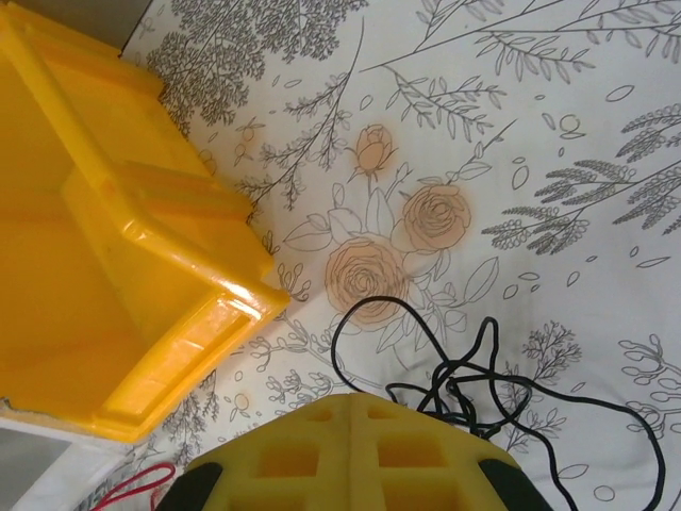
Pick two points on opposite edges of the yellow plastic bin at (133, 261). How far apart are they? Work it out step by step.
True size ≈ 18.2 cm
Edges: (143, 71), (143, 435)
Size in pixels = 435 - 71 = 364 px
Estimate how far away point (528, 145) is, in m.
0.149
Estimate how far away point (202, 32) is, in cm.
21.2
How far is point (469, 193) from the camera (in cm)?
15.9
